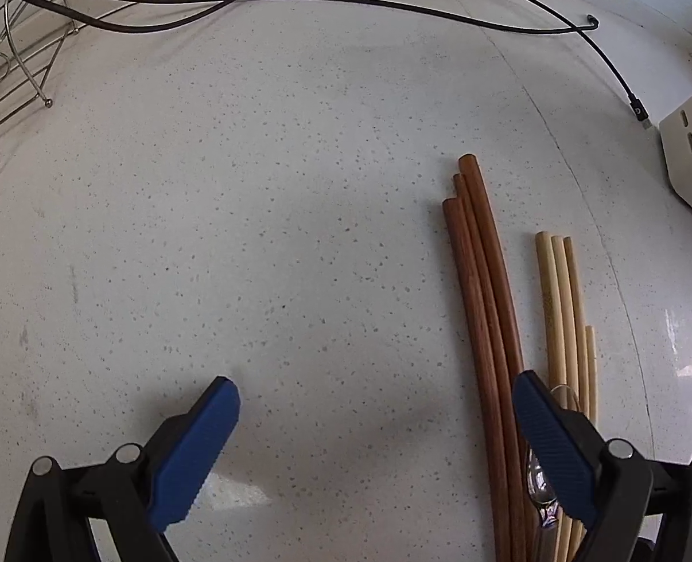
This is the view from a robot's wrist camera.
How far does the spot at 460,203 lie from the point of view of this shot (metres)?
0.140 meters.

Depth to the spot at 566,497, please. Answer in metres.
0.059 meters.

In terms of distance to the camera, which is greater: the spot at 516,0 or the spot at 343,6?
The spot at 516,0.

At what distance from the camera does the spot at 564,179 appear (metres)?
0.156 meters.

The spot at 96,313 and the spot at 564,179: distance (metres)?
0.235 meters.

Camera distance of the spot at 149,281 (metres)?
0.126 meters.

From the spot at 516,0, how far is the spot at 343,6 (metres)?
0.165 meters.

Guess how far the spot at 96,313 is from the lens. Answer in metres.
0.121 meters.

